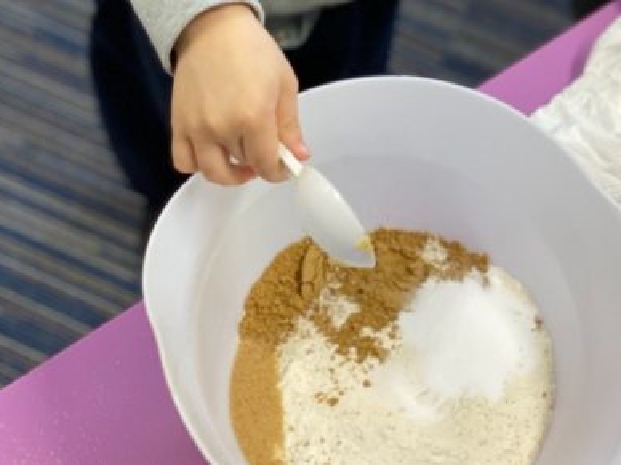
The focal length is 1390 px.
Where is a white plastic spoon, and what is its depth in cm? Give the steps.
Location: (328, 216)
Opposite edges: (280, 146), (365, 267)
Size in the image = √((365 - 280)² + (267 - 146)²) = 148 px
Real size ≈ 7.7 cm
Distance from the camera = focal length · real size / size in the image = 1390 · 7.7 / 148 = 72.3 cm
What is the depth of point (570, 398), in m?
0.78
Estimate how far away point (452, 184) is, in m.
0.82
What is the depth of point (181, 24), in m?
0.67
